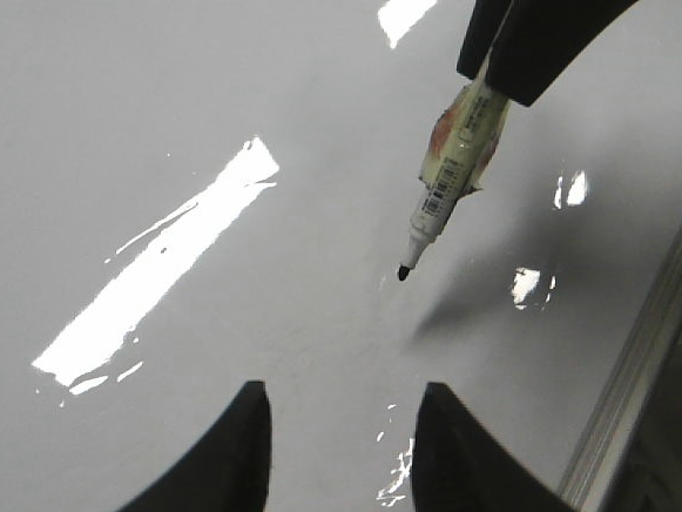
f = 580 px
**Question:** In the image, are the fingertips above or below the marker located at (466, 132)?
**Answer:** In the image, the fingertips are below the marker located at (466, 132).

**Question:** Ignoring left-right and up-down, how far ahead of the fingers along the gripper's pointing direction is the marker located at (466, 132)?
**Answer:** 0.124 m along the approach axis.

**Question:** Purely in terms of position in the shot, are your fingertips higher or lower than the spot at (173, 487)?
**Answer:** The fingertips are higher in the shot.

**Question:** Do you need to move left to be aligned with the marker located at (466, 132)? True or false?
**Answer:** False

